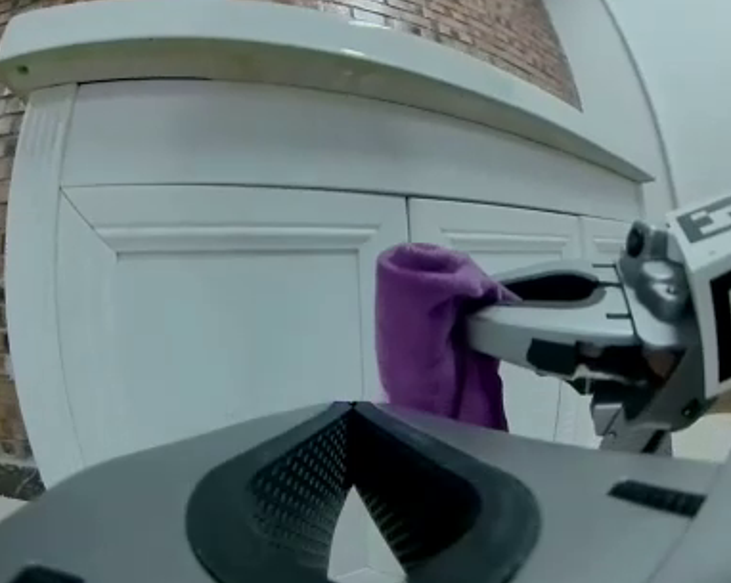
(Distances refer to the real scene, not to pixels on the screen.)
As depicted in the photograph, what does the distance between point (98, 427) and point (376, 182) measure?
0.980ft

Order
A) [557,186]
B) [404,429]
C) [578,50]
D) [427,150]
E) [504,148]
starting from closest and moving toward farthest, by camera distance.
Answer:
[404,429] → [427,150] → [504,148] → [557,186] → [578,50]

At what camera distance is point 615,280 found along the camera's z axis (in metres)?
0.143

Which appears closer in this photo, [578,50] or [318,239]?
[318,239]

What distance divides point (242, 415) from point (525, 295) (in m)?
0.224

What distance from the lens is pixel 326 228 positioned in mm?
223

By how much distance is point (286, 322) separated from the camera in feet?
0.709

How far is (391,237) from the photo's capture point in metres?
0.245

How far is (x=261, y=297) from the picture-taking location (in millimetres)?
208

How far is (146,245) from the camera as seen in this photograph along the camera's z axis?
0.171m

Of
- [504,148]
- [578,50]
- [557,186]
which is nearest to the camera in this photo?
[504,148]

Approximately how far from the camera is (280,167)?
20.4 centimetres

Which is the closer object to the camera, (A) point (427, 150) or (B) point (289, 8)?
(B) point (289, 8)

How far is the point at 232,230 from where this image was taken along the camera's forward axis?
0.637 feet

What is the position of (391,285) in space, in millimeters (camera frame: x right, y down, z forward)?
(13, -3, 149)

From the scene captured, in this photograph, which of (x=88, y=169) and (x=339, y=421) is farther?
(x=88, y=169)

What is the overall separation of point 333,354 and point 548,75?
1674 mm

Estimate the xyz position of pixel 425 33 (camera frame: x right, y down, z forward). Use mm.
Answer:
(225, -897, 777)

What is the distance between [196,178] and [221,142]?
0.112 feet

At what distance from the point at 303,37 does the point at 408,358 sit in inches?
9.05

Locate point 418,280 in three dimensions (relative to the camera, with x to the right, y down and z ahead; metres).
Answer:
(0.026, -0.006, 0.143)

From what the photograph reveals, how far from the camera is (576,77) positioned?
1.157 metres

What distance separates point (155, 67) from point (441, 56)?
0.239m
